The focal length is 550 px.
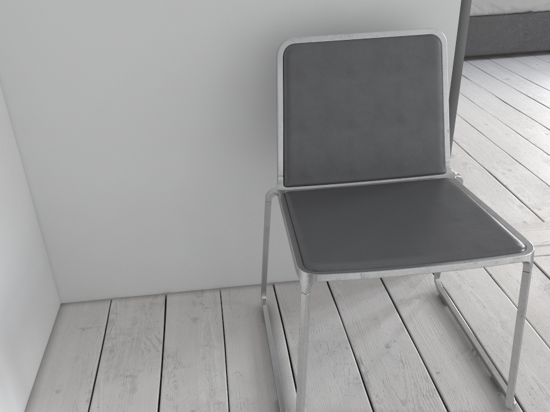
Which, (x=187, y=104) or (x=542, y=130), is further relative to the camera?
(x=542, y=130)

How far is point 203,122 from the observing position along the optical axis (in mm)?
1511

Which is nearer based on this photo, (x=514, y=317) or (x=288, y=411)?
(x=288, y=411)

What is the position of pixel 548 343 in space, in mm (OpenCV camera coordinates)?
(744, 374, 1525)

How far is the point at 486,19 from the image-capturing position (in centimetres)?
397

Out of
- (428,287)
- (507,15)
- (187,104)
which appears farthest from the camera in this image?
(507,15)

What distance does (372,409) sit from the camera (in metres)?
1.35

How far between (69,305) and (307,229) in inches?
36.3

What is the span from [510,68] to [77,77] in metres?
3.35

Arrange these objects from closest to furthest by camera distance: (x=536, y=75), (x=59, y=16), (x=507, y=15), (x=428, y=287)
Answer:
(x=59, y=16) < (x=428, y=287) < (x=536, y=75) < (x=507, y=15)

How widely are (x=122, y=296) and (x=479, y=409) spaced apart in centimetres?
108

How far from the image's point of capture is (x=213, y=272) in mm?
1749

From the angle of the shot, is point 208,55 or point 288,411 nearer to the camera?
point 288,411

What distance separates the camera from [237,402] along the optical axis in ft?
4.49

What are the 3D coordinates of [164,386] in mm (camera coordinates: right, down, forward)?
(-285, 468, 1418)

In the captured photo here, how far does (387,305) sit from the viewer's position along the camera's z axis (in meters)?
1.68

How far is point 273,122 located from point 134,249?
1.89 feet

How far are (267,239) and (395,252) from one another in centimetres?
48

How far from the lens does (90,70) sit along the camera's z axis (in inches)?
55.4

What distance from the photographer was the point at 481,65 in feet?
13.2

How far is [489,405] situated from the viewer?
1343mm

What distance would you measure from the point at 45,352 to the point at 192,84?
0.86 metres

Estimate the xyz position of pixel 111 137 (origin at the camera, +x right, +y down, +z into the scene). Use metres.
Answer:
(-0.45, -0.19, 1.50)
